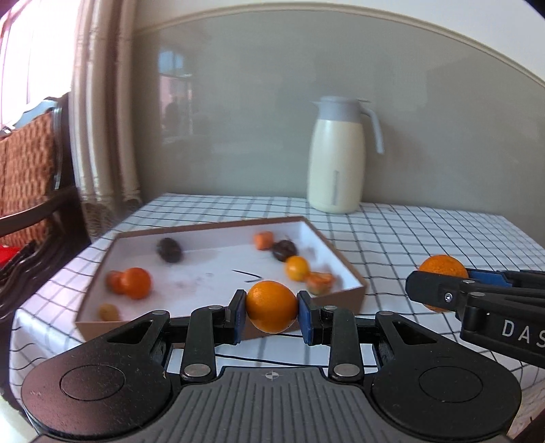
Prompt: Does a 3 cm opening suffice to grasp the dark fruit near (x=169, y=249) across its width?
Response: no

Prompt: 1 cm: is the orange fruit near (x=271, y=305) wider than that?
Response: yes

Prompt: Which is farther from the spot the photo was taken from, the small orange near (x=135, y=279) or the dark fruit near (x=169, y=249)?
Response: the dark fruit

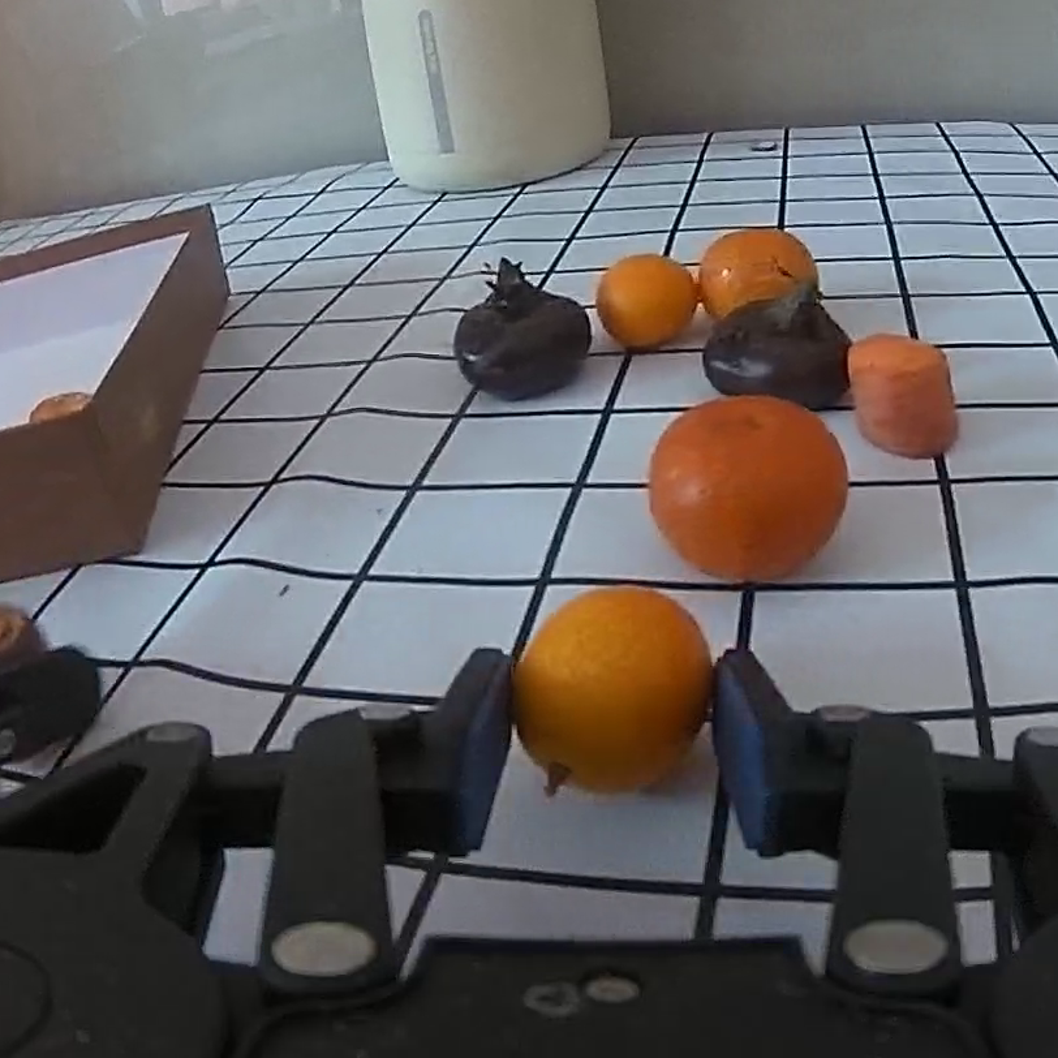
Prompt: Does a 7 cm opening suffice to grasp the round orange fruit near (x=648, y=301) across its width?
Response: yes

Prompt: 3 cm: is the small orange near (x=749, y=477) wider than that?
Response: yes

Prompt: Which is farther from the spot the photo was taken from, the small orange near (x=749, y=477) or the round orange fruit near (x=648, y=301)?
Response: the round orange fruit

